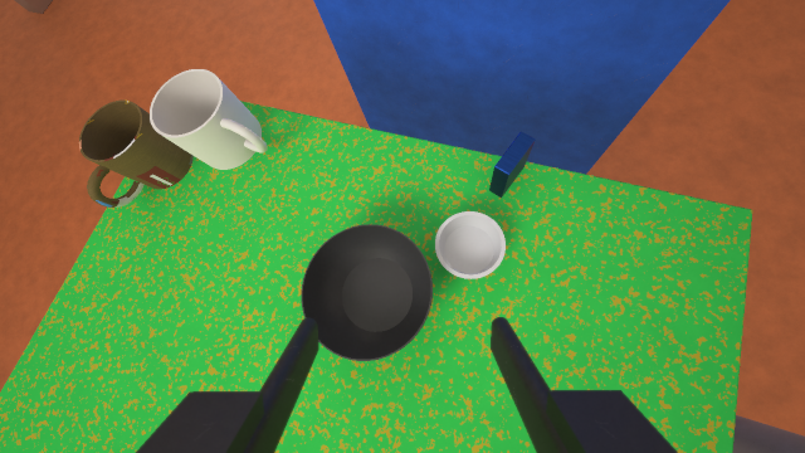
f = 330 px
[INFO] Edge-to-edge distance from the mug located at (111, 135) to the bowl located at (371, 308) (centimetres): 22.1 cm
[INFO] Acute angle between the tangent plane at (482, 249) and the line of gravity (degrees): 90°
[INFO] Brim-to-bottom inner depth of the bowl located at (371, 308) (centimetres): 4.2 cm
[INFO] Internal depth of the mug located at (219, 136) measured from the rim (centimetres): 6.9 cm
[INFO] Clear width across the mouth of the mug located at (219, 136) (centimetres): 7.6 cm
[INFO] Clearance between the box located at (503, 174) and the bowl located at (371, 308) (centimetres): 9.3 cm
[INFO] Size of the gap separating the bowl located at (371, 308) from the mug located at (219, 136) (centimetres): 13.4 cm
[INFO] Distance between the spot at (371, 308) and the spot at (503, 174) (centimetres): 17.0 cm
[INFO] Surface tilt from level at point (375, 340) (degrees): 47°
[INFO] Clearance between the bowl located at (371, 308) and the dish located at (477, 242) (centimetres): 1.4 cm
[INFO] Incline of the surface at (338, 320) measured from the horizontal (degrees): 47°
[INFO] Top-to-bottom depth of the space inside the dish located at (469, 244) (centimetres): 2.0 cm
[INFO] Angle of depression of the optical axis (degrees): 71°
